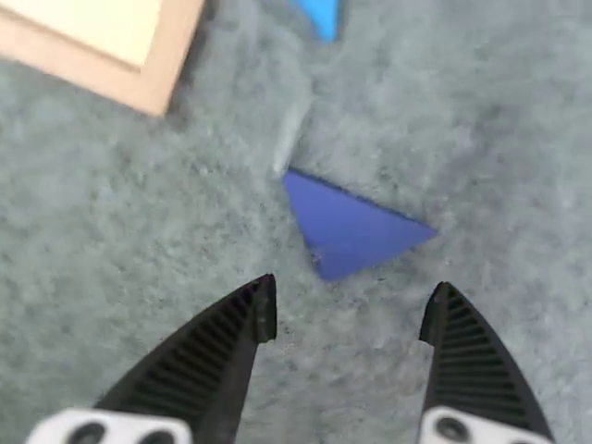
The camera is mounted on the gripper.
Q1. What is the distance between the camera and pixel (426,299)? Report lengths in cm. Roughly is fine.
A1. 18cm

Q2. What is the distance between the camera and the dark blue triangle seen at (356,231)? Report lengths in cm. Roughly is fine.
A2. 16cm

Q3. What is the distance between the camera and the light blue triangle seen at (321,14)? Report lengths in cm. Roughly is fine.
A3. 13cm

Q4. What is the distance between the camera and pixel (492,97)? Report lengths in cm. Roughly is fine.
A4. 16cm

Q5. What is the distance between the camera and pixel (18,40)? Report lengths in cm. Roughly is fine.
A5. 11cm

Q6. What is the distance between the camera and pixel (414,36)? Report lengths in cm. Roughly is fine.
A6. 14cm

